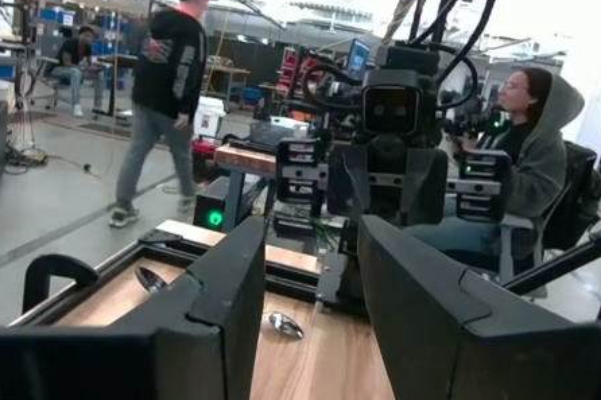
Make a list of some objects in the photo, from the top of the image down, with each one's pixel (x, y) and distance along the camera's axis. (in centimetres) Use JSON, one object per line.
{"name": "black computer tower", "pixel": [209, 214], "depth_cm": 231.1}
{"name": "silver metal spoon", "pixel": [283, 323], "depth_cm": 61.3}

